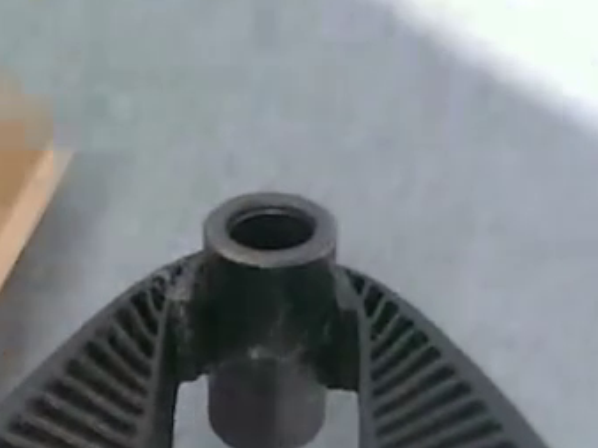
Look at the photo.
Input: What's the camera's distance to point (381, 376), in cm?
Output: Roughly 10.3 centimeters from the viewpoint.
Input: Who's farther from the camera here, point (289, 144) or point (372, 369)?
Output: Point (289, 144) sits farther back.
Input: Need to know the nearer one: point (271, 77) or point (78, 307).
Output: I'd say point (78, 307).
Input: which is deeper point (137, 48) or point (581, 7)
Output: Point (581, 7).
